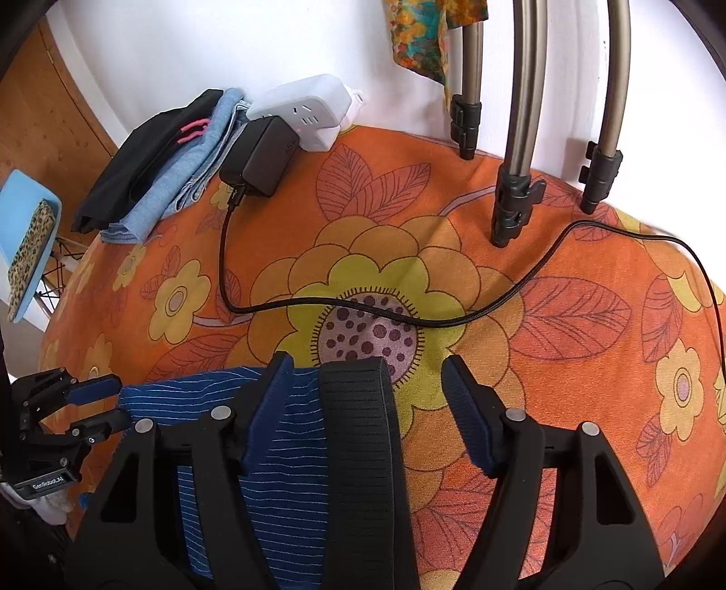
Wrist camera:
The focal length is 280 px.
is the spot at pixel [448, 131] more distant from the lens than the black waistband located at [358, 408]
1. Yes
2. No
1. Yes
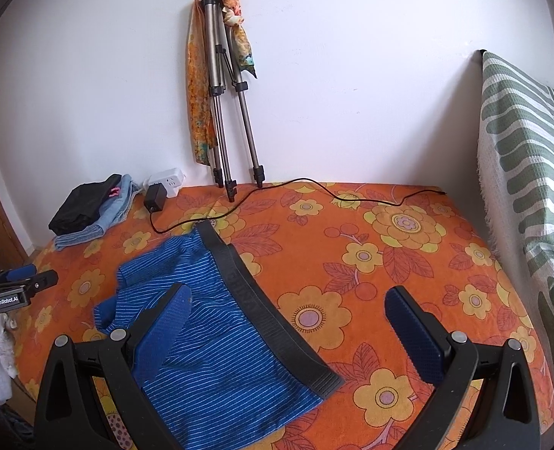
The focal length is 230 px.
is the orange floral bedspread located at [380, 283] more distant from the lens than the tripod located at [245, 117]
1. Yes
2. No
2. No
